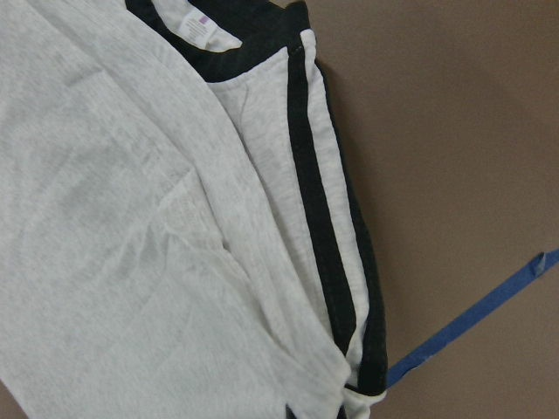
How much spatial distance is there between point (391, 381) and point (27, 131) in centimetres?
31.8

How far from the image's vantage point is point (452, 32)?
23.4cm

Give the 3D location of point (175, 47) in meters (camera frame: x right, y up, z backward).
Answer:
(-0.071, 0.109, -0.274)

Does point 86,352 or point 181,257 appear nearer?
point 181,257

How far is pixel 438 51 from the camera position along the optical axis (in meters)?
0.236

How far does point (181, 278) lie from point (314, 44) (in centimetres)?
17.7

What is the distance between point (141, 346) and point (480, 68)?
29.0 centimetres

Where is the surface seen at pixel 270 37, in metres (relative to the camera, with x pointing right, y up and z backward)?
(-0.007, 0.109, -0.258)

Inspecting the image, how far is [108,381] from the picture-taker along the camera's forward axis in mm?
309

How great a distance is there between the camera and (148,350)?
0.294 metres

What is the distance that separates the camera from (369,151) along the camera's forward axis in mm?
250

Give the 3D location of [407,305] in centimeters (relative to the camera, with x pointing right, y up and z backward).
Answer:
(8.0, -6.1, -25.4)

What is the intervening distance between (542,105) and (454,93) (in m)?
0.047

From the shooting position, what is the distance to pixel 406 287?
25.3cm

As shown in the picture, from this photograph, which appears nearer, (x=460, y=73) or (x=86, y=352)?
(x=460, y=73)

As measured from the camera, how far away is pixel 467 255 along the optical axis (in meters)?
0.242

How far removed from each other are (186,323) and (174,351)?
0.024 meters

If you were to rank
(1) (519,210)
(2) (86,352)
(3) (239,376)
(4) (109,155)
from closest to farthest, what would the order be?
(1) (519,210) → (3) (239,376) → (4) (109,155) → (2) (86,352)

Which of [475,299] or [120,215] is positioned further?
[120,215]

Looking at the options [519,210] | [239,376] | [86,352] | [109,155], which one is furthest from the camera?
[86,352]

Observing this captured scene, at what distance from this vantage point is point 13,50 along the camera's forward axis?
30.3cm

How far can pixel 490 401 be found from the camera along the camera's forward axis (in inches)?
9.64

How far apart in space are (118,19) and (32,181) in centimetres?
13.8
